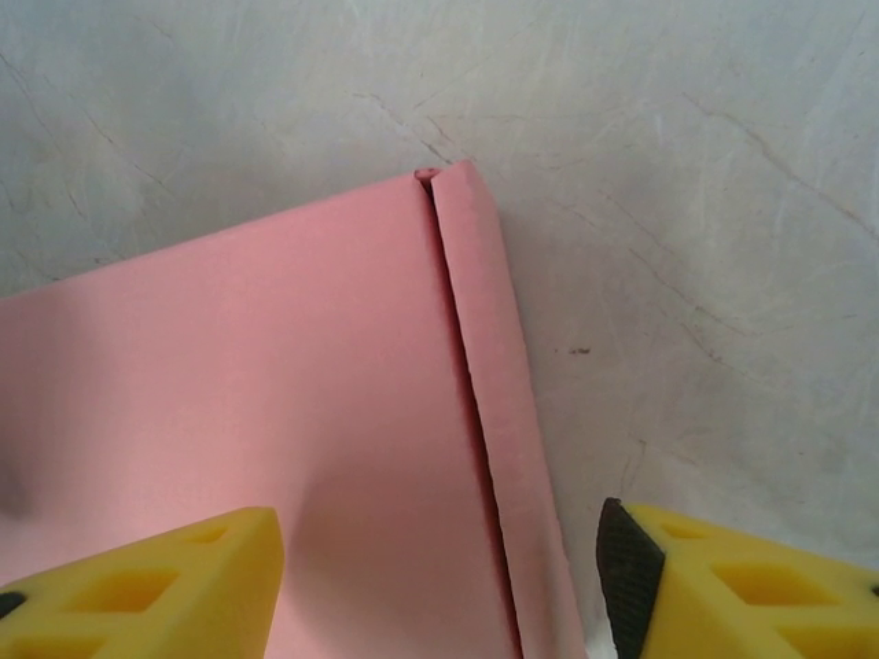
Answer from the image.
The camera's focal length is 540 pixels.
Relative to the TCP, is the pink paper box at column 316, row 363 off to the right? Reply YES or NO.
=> NO
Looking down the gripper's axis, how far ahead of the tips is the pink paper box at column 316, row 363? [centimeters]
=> 1.3
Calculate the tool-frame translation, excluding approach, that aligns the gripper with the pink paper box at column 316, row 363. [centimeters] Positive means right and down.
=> -2.2, -2.6
